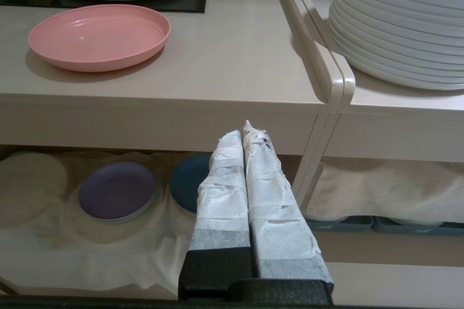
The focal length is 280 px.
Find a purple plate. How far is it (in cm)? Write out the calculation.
Position in the image: (118, 191)
Edge pixels: (83, 209), (153, 174)
Span in the image = sqrt((153 - 83)^2 + (209 - 174)^2) = 78 px
Real span ≈ 18.9 cm
Depth = focal length * real span / span in the image = 280 * 18.9 / 78 = 67.8 cm
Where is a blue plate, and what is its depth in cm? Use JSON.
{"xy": [187, 182], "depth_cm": 75.2}
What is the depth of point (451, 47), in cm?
31.7
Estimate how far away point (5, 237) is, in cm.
66.8
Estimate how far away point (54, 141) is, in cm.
40.0
